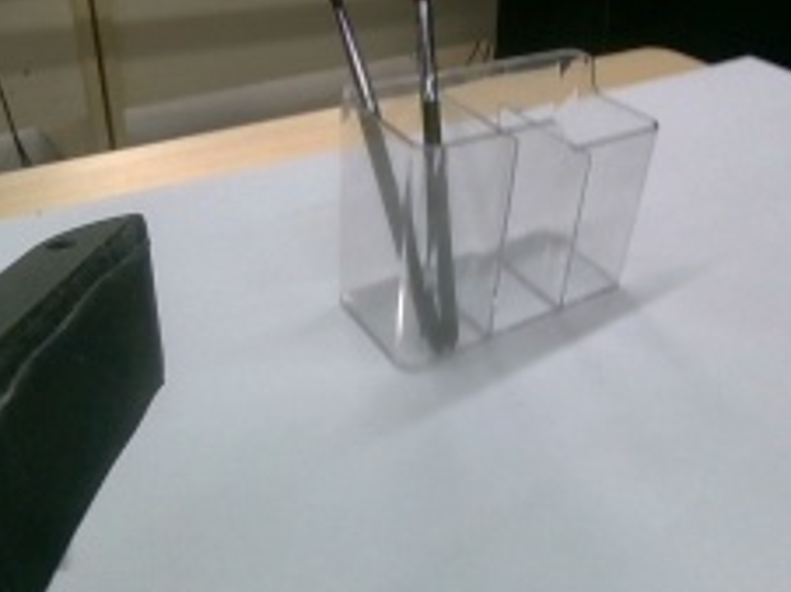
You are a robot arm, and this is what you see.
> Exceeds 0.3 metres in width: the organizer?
no
